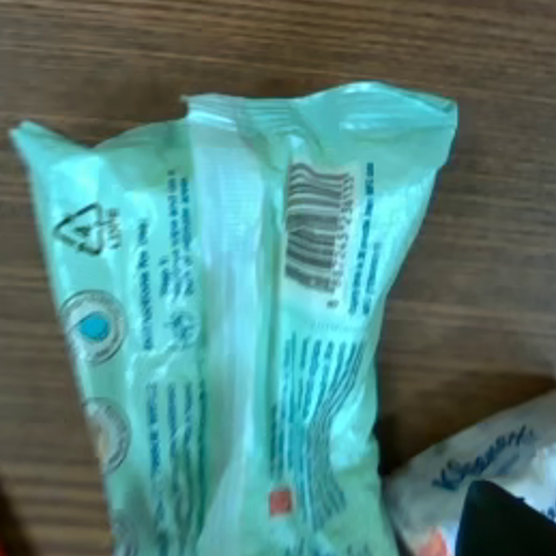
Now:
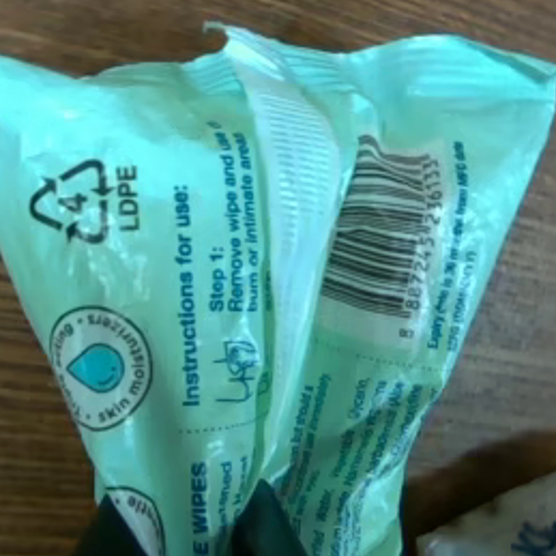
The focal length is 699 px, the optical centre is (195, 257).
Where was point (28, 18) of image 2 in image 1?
[45, 104]
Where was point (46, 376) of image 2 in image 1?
hidden
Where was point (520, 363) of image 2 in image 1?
[481, 317]
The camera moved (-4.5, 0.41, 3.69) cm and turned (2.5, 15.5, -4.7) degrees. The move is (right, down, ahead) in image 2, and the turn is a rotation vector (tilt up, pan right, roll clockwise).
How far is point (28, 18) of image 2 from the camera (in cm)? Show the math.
Match in image 1: (45, 104)
Lens distortion: small
With the camera's turn undone = (45, 104) rotated by (-2.5, -15.5, 4.7) degrees = (-154, 101)
Shift in x = -154 - 28 = -182 px
Pixels from centre = -154 - 195 = -349 px
Depth = (focal length * move right - pixels from centre * move ahead) / shift = (699 * (-4.5) - (-349) * 3.69) / (-182) = (-3145.5 - (-1287.81)) / (-182) = -1857.69 / (-182) = 10.2 cm
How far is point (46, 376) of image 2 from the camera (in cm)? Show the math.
Match in image 1: hidden, so can't triangulate
Depth ~ 11.0 cm
